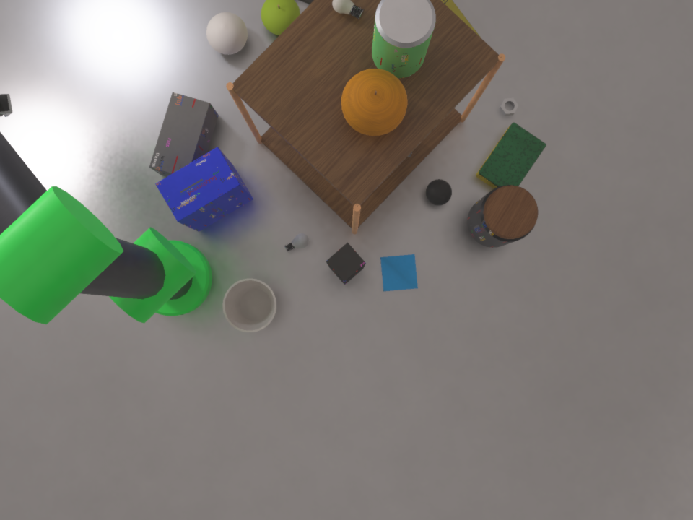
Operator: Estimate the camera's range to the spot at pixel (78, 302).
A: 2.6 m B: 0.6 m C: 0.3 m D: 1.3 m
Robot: D
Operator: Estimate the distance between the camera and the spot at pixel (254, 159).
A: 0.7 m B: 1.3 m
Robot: B
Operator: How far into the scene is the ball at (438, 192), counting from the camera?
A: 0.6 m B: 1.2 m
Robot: B
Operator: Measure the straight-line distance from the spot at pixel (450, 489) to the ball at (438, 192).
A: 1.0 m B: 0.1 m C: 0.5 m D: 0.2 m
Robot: C
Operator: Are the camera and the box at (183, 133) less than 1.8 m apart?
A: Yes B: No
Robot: A
